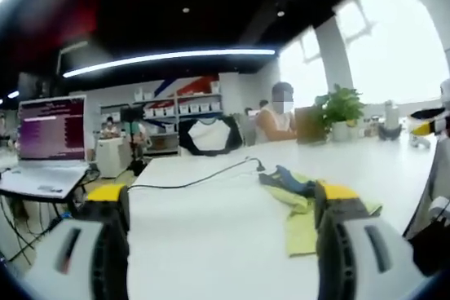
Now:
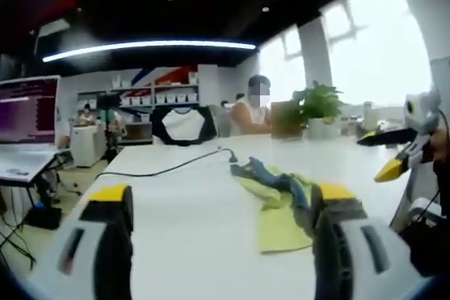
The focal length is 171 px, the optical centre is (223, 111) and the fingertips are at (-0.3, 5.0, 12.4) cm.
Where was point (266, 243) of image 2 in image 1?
[292, 247]
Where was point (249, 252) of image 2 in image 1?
[275, 256]
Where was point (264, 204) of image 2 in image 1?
[292, 210]
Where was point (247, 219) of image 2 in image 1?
[275, 226]
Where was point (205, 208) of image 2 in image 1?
[235, 217]
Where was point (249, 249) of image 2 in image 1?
[276, 254]
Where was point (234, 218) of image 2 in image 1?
[263, 225]
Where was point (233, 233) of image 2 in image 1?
[262, 239]
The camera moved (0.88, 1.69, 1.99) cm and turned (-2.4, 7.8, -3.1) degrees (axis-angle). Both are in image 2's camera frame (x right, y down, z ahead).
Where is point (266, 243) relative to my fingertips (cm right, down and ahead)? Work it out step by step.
In image 1: (292, 247)
Lens distortion: too large to triangulate
Depth ≈ 20.4 cm
Right of the camera ≈ 6.8 cm
Down from the camera ≈ 20.8 cm
From the fingertips = (right, down, depth) − fingertips = (6.8, 20.8, 20.4) − (-0.3, 5.0, 12.4) = (7.1, 15.8, 8.0) cm
Between the fingers? no
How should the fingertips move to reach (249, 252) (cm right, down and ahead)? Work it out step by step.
In image 1: (275, 256)
Lens distortion: too large to triangulate
Depth ≈ 19.0 cm
Right of the camera ≈ 3.9 cm
Down from the camera ≈ 21.3 cm
From the fingertips = (right, down, depth) − fingertips = (3.9, 21.3, 19.0) − (-0.3, 5.0, 12.4) = (4.2, 16.3, 6.6) cm
Between the fingers? no
